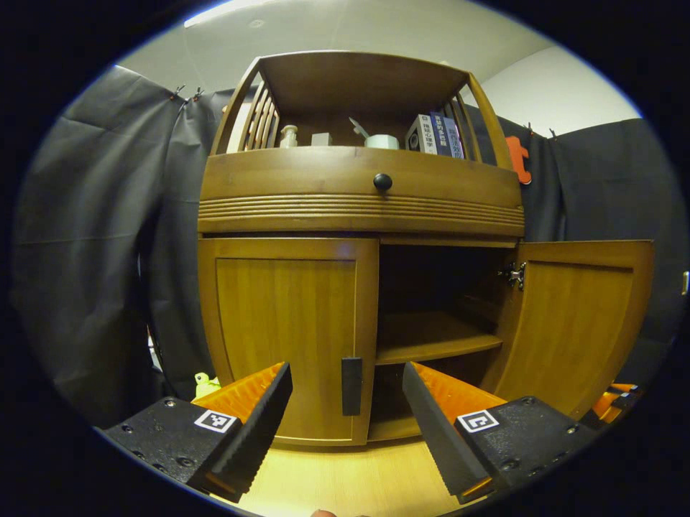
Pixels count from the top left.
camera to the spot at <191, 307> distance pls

62.2cm

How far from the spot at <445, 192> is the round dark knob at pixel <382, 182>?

9.6cm

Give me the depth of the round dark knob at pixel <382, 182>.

28.2cm

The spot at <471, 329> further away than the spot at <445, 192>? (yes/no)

yes

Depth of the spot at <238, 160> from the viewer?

28.7cm

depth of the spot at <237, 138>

67.2cm

